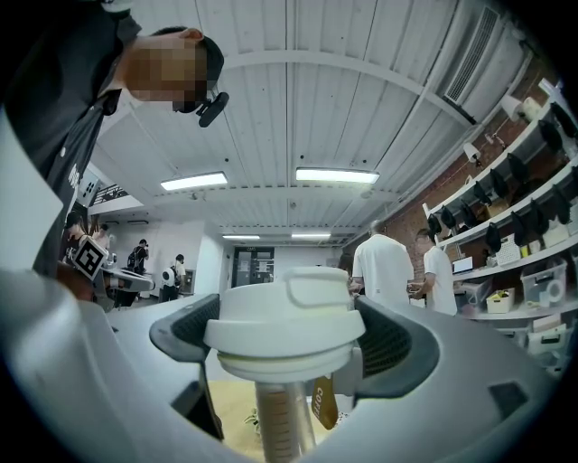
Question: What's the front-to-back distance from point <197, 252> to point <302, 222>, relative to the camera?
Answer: approx. 0.85 m

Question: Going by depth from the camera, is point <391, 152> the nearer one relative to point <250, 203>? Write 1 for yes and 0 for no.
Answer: 1

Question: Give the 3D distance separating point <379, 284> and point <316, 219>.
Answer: approx. 3.24 m

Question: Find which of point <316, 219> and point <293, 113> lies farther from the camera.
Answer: point <316, 219>

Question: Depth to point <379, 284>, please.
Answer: approx. 0.90 m

